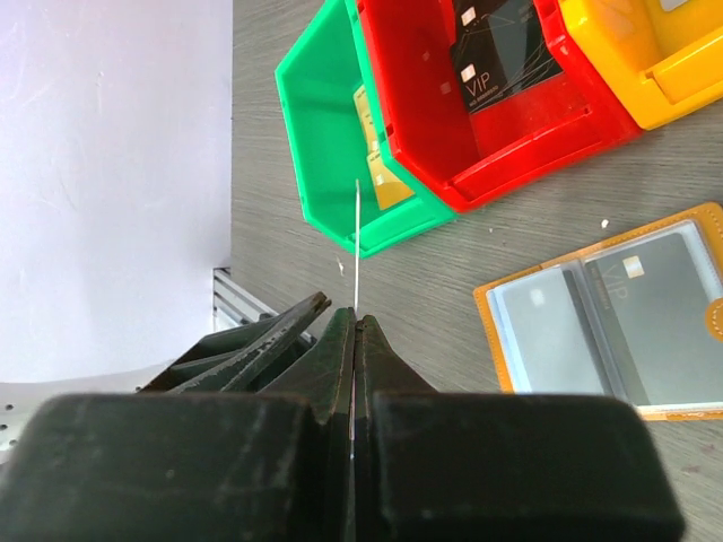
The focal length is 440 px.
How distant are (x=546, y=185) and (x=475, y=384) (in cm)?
15.9

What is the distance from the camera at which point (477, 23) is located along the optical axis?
0.306m

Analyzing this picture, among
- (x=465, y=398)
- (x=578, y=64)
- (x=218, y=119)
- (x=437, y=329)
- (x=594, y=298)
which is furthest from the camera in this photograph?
(x=218, y=119)

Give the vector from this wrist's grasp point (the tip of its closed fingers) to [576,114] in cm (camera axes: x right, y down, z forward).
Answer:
(10.9, -9.6, 6.9)

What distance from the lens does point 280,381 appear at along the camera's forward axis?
8.8 cm

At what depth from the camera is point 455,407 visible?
3.4 centimetres

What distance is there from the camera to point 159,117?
0.679 meters

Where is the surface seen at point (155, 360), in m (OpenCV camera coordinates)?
(-0.366, 0.159, 0.775)

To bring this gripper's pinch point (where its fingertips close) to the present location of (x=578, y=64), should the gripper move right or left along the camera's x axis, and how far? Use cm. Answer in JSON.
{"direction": "right", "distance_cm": 9.8}

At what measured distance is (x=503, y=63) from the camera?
292mm

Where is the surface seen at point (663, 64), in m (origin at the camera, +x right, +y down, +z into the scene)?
(0.127, -0.087, 0.185)

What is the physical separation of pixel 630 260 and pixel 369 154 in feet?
0.796

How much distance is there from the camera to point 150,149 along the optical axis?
2.242 ft

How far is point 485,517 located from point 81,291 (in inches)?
31.10

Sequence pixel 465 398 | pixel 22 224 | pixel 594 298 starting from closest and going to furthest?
pixel 465 398 → pixel 594 298 → pixel 22 224

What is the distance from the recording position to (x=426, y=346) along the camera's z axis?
0.383 m

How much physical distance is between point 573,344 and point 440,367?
0.128m

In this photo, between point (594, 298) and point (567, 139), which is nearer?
point (567, 139)

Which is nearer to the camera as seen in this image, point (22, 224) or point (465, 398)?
point (465, 398)

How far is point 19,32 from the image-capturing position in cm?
56.2

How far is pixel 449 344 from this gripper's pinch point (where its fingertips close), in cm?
22.8

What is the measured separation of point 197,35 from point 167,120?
0.452 ft

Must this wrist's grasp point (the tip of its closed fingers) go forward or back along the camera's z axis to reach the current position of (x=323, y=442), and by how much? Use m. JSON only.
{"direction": "back", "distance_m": 0.103}

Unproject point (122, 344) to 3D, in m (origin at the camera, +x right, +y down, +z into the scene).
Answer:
(-0.405, 0.125, 0.740)

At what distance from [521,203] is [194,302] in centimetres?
65.3

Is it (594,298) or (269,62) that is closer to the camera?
(594,298)

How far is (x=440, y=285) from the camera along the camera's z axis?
364mm
